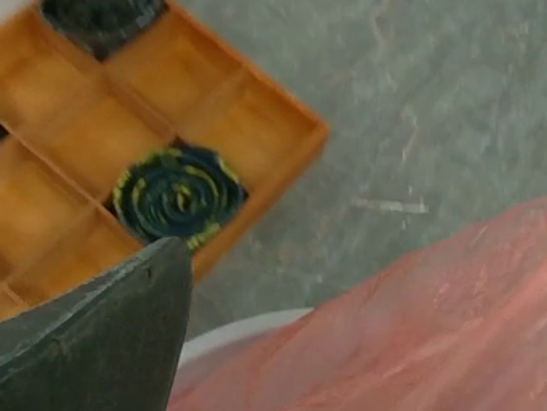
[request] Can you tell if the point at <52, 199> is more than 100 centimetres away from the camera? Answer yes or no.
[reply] no
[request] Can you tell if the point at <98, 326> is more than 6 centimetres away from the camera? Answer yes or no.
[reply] yes
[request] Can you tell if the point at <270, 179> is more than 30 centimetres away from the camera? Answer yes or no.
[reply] yes
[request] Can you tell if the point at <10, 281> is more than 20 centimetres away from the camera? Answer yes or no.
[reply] yes
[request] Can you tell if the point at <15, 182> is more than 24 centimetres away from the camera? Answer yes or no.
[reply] yes
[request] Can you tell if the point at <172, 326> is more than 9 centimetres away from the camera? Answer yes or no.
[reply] yes
